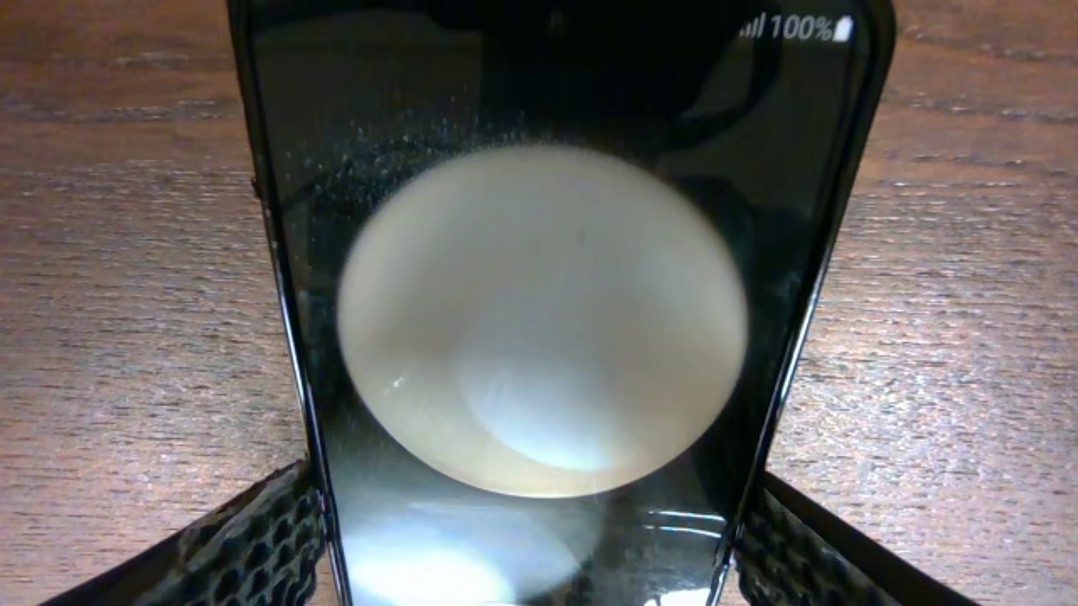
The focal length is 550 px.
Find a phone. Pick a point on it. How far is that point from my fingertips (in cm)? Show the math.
Where the fingertips would meet: pixel (534, 497), depth ≈ 9.5 cm
Phone: pixel (716, 93), depth ≈ 6.2 cm
Forward = object depth - fingertip depth = 6.2 - 9.5 = -3.3 cm
Right of the fingertips ≈ 2.1 cm
Down from the fingertips ≈ -5.8 cm
Straight-line distance = √(forward² + right² + down²) = √((-3.3)² + 2.1² + (-5.8)²) = 7.0 cm
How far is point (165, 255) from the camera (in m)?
0.08
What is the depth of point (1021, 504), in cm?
9.5
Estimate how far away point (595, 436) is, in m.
0.08
